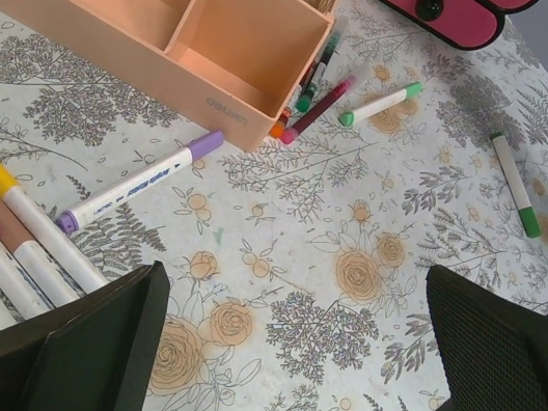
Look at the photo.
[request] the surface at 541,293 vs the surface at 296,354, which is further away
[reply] the surface at 541,293
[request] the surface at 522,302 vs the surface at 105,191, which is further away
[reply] the surface at 522,302
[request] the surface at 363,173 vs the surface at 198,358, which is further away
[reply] the surface at 363,173
